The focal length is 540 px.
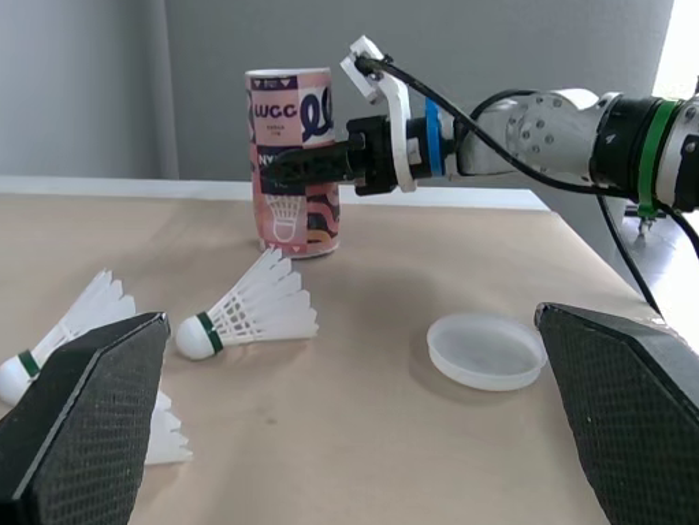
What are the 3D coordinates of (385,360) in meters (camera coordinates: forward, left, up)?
(0.315, -0.020, -0.057)

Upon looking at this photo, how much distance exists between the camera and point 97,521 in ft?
0.22

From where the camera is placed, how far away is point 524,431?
261 mm

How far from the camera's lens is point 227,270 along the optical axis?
42.3 cm

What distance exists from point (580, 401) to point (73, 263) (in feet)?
1.42

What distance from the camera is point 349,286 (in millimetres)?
403

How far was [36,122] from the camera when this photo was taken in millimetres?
802

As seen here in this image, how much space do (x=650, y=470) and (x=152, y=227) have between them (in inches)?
19.69

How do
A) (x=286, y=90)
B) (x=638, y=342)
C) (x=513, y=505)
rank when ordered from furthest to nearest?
(x=286, y=90) > (x=513, y=505) > (x=638, y=342)

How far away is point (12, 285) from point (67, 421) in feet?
1.29

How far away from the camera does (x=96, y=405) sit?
2.68 inches

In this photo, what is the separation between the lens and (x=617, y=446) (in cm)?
7.7

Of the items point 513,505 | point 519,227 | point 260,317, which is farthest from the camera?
point 519,227

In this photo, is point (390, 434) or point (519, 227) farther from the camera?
point (519, 227)

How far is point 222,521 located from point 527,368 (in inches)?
7.34

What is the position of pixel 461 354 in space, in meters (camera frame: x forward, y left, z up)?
(0.315, -0.065, -0.054)

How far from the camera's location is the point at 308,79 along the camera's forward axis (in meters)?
0.40

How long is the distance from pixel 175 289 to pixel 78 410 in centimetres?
33.8

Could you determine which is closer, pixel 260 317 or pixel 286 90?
pixel 260 317

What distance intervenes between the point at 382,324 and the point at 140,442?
0.902 ft

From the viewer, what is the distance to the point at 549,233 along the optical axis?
0.53m

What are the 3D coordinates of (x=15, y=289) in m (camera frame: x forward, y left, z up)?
(0.380, 0.245, -0.019)

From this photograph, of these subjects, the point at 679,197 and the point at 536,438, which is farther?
the point at 679,197
